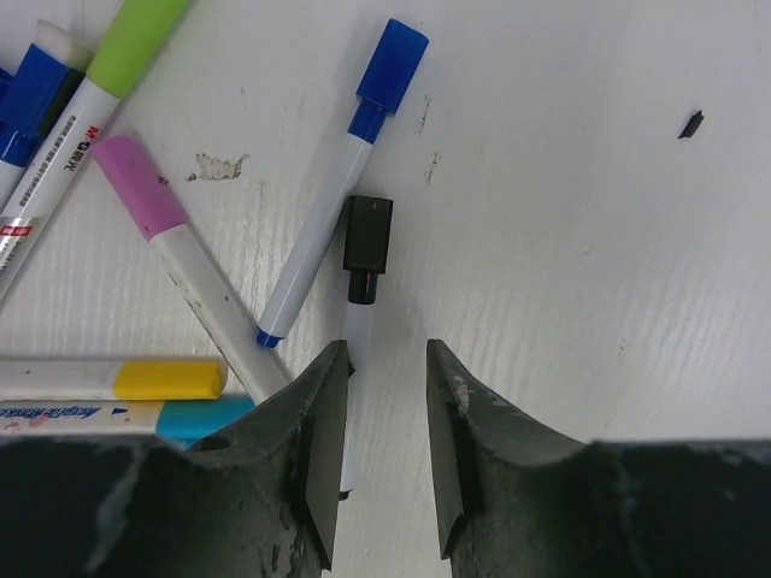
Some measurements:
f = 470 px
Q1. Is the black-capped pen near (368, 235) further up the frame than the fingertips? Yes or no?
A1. yes

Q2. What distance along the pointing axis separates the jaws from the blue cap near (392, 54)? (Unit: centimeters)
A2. approx. 5.4 cm

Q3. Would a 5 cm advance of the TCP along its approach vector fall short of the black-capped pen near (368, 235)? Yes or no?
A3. no

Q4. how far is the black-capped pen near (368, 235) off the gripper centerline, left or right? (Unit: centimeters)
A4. left by 0.5 cm

